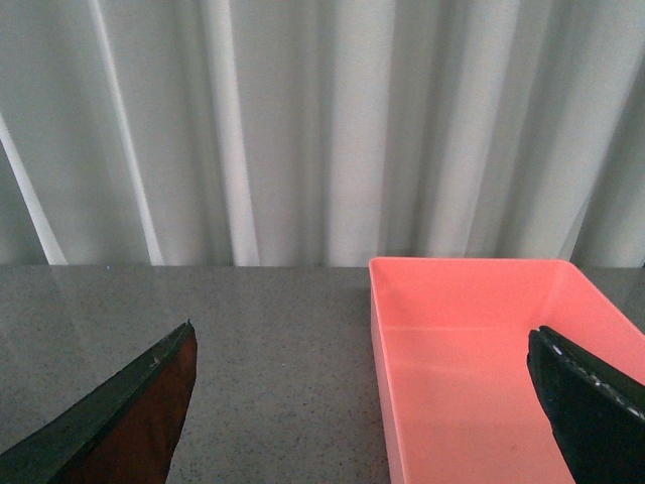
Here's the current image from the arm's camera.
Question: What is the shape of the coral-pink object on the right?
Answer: Rectangular and open-topped

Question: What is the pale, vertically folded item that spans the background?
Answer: It is a curtain.

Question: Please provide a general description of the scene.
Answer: An empty, coral-pink plastic bin stands on the right of a speckled grey surface, with a light grey curtain hanging behind it. Two dark gripper fingers extend into view from the lower left and lower right. The remainder of the surface is clear.

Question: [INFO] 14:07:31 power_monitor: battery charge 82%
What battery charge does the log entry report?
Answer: 82%

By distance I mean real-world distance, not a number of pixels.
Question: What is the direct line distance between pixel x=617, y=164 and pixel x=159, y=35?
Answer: Best guess: 27.1 in.

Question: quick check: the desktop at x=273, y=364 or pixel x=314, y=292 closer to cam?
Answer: The desktop at x=273, y=364 is nearer the lens.

